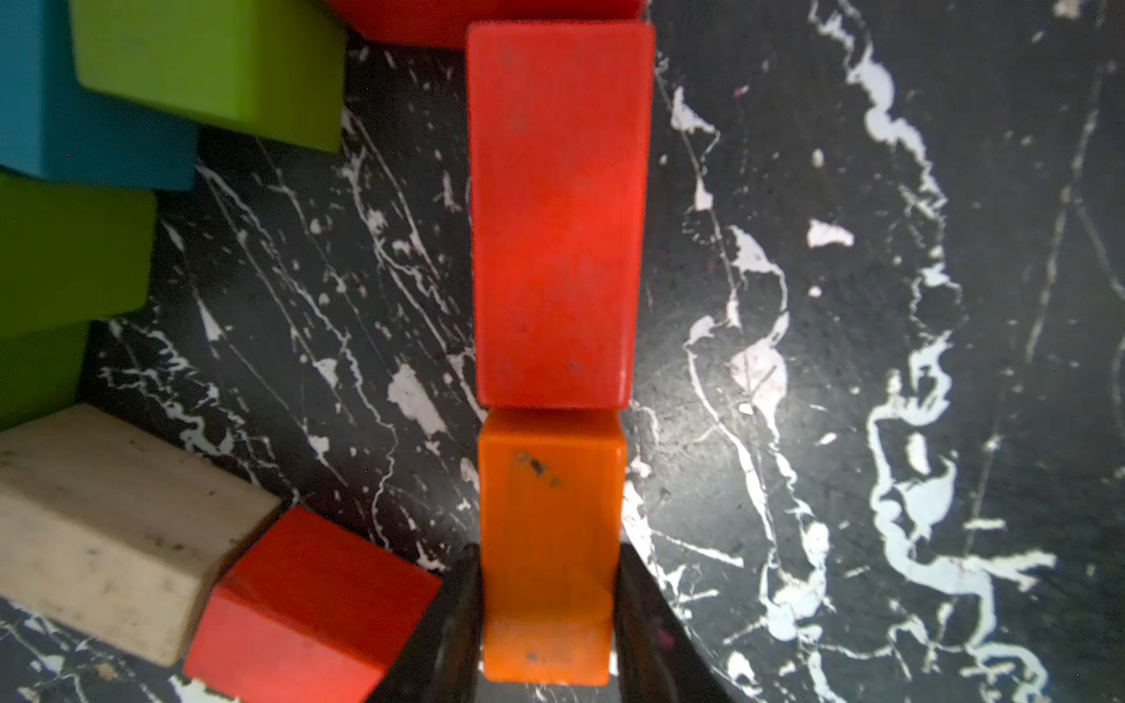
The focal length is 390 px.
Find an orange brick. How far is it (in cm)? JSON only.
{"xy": [552, 516], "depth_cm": 7.9}
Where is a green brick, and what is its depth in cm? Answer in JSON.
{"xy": [206, 65], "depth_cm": 6.1}
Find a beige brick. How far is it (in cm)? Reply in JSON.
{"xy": [109, 522], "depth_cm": 9.0}
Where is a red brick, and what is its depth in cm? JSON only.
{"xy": [558, 212], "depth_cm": 6.5}
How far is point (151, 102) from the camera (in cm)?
6.2
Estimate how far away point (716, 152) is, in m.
0.09
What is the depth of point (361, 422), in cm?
10.8
